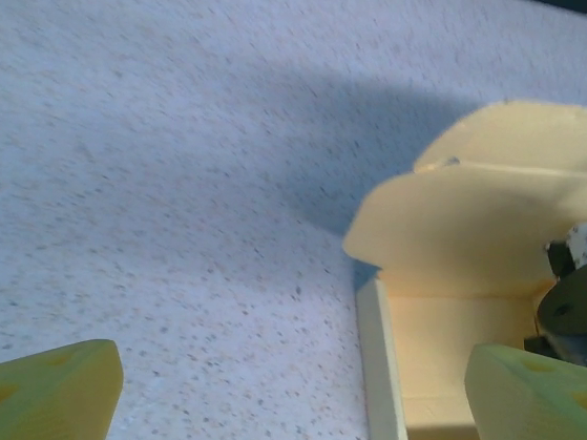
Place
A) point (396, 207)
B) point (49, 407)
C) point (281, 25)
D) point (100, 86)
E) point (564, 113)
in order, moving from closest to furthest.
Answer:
point (49, 407) → point (564, 113) → point (396, 207) → point (100, 86) → point (281, 25)

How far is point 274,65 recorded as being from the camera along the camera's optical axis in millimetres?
376

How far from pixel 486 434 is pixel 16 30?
424 mm

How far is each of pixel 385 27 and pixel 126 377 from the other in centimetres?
40.1

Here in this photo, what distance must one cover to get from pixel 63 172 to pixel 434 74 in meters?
0.352

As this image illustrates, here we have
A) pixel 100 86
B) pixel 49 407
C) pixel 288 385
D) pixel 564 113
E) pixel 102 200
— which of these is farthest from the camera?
pixel 100 86

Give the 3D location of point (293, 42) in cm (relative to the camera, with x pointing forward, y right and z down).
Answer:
(39.2, 0.0, -17.2)

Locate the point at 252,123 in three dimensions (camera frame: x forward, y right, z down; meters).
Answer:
(0.345, -0.035, -0.082)

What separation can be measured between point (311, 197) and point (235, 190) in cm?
6.0

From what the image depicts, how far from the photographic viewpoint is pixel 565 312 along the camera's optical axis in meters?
0.149

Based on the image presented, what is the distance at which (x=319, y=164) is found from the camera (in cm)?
34.2

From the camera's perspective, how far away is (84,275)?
270 mm

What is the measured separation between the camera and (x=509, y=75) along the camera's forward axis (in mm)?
435

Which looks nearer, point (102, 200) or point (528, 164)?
point (528, 164)

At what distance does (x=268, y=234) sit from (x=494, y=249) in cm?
15.3

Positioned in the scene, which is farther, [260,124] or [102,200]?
[260,124]

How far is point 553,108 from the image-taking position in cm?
16.3

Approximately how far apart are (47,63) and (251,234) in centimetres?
22.3

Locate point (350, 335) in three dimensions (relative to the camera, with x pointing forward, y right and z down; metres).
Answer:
(0.290, 0.040, 0.081)

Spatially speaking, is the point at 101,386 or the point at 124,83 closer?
the point at 101,386

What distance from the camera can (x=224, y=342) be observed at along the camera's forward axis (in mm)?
271

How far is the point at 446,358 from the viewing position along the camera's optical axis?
29.6 cm

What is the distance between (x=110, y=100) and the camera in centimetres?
32.7
